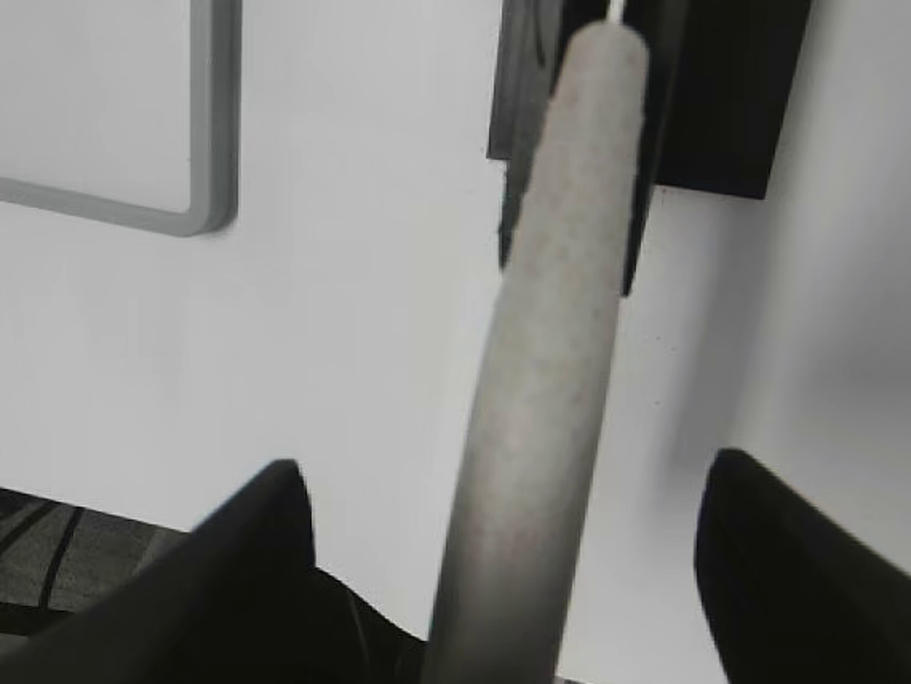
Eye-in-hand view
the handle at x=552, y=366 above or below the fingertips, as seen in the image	Above.
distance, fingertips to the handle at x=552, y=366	37 millimetres.
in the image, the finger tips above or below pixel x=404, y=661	Above.
